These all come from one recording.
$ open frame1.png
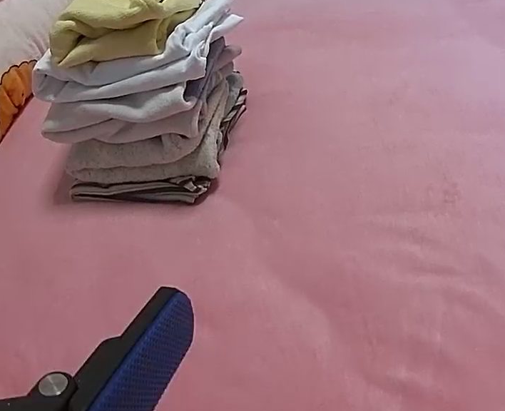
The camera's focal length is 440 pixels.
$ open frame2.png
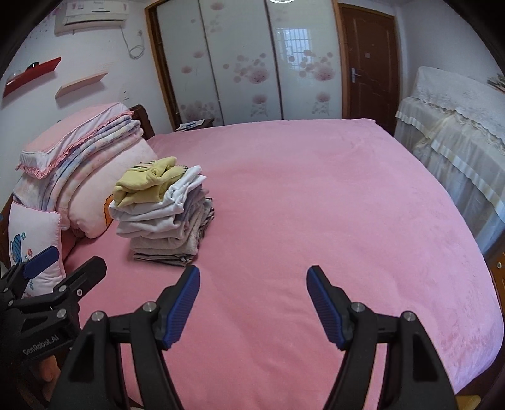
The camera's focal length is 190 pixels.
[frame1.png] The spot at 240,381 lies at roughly forty centimetres from the camera.
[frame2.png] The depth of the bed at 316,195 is sixty-four centimetres.
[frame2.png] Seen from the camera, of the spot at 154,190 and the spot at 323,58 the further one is the spot at 323,58.
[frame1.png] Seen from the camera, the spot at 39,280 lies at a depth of fifty-four centimetres.
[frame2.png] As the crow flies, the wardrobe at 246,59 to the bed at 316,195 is one hundred ninety-one centimetres.
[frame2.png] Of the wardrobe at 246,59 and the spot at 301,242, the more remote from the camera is the wardrobe at 246,59.
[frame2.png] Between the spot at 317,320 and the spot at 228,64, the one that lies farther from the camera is the spot at 228,64.
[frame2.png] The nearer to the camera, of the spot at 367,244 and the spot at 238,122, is the spot at 367,244.
